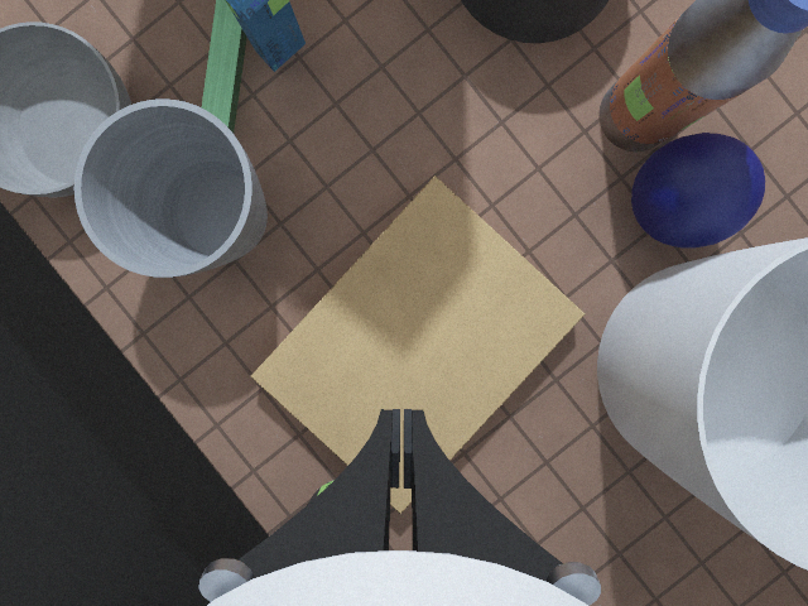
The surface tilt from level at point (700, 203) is 36 deg.
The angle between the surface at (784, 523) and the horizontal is 88 deg.
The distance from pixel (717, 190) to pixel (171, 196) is 31 cm.
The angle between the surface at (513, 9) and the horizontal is 90 deg.
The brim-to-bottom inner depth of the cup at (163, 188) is 7 cm.
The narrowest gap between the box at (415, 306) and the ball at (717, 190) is 6 cm.
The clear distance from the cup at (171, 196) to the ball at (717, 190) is 21 cm.
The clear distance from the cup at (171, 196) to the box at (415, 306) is 5 cm.
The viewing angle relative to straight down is 0 deg.
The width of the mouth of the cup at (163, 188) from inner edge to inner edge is 8 cm.
